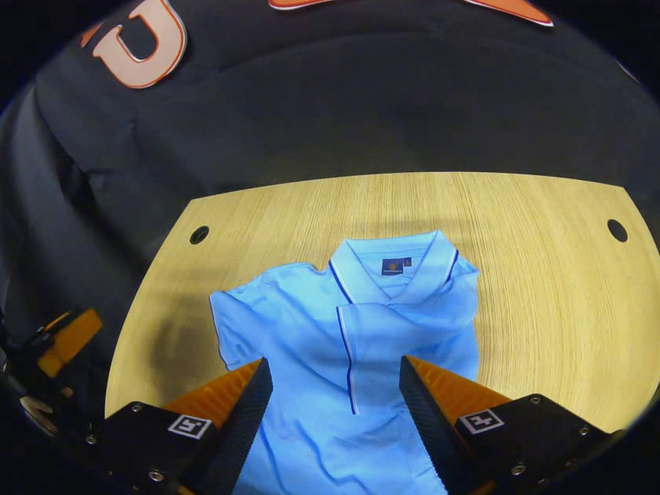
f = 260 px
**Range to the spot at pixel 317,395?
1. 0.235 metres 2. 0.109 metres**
1.

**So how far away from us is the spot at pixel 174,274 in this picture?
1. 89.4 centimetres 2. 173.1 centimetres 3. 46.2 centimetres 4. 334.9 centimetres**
3.

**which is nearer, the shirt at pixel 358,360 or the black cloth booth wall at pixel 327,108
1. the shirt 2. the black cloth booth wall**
1.

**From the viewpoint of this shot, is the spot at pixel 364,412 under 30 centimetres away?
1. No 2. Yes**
2.

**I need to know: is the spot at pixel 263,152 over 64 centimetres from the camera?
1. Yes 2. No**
2.

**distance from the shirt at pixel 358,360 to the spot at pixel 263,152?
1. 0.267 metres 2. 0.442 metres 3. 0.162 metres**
2.

